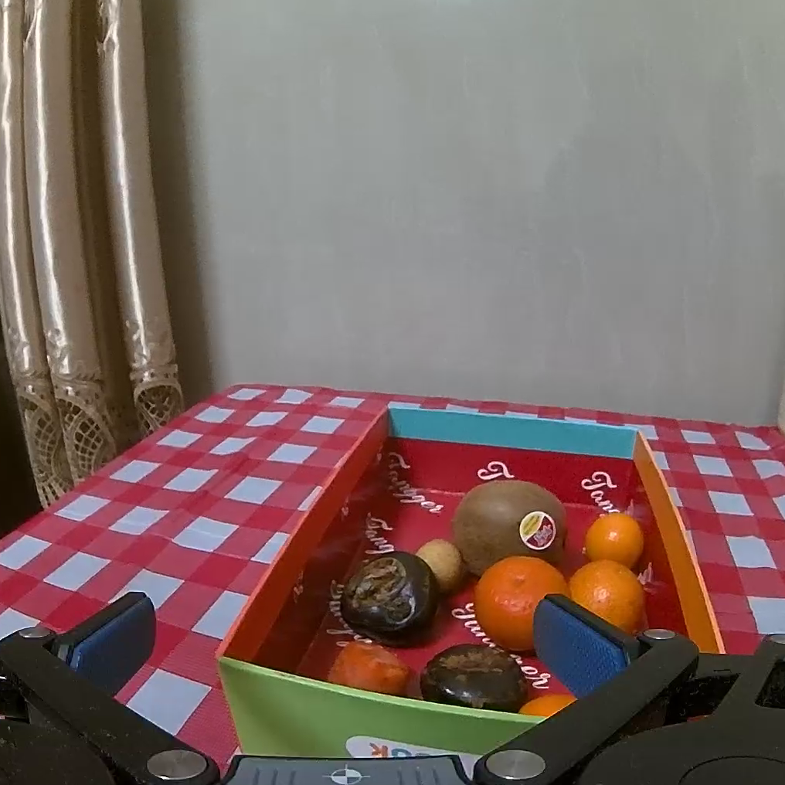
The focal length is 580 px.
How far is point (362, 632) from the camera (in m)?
0.25
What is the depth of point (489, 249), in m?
0.54
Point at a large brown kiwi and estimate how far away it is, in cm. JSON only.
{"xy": [491, 512], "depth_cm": 27.0}
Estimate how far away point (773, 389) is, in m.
0.48
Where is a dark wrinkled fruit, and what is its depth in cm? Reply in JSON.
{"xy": [387, 603], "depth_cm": 24.7}
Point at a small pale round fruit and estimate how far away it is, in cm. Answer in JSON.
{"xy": [443, 558], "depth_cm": 27.5}
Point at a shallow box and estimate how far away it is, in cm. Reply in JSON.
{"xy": [395, 491], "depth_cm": 38.3}
